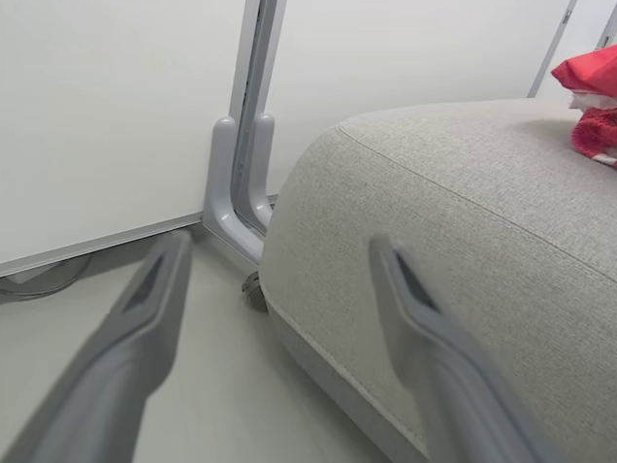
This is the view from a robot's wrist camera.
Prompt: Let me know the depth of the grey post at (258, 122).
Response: About 74.6 centimetres from the camera.

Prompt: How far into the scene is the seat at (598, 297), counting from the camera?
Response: It's roughly 31.8 centimetres from the lens.

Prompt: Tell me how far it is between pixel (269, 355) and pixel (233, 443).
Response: 13.8 centimetres

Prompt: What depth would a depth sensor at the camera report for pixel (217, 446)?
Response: Its depth is about 51.9 centimetres.

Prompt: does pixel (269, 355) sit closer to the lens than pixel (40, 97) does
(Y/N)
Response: N

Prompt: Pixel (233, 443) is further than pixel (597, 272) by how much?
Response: Just about 20.1 centimetres.

